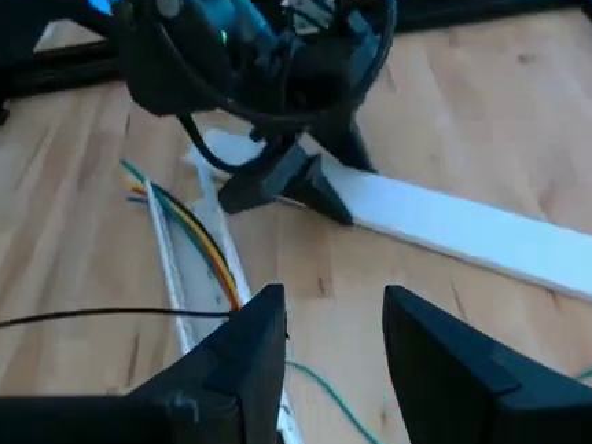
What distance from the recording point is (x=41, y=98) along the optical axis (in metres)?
0.577

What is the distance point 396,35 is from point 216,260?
0.358 meters

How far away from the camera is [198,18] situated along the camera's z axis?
23.2 cm

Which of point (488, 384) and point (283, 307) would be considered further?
point (283, 307)

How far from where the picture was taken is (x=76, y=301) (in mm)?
376

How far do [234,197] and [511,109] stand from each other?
29.7cm

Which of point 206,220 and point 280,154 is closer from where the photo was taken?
point 280,154

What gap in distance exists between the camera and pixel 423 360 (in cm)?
7.9

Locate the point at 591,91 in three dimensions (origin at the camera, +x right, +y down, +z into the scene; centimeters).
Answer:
(28.8, -12.7, 43.2)

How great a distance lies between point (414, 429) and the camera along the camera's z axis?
8.4cm

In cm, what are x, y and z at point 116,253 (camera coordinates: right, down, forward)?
(-16.2, 2.9, 40.2)

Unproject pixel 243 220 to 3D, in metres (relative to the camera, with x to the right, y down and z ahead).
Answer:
(-0.047, -0.001, 0.401)

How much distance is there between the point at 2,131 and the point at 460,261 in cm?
54.8

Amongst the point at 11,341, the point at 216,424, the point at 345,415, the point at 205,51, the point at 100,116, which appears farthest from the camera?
the point at 100,116

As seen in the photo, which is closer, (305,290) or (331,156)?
(305,290)

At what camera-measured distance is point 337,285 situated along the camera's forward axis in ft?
1.140

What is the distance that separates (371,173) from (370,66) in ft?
0.407

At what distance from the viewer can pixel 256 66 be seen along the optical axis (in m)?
0.296

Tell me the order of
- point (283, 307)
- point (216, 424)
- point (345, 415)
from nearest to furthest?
1. point (216, 424)
2. point (283, 307)
3. point (345, 415)

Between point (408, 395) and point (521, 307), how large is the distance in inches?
10.53

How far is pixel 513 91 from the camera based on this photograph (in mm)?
449

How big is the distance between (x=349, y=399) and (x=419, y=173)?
208 millimetres

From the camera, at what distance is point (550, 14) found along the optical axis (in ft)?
1.701
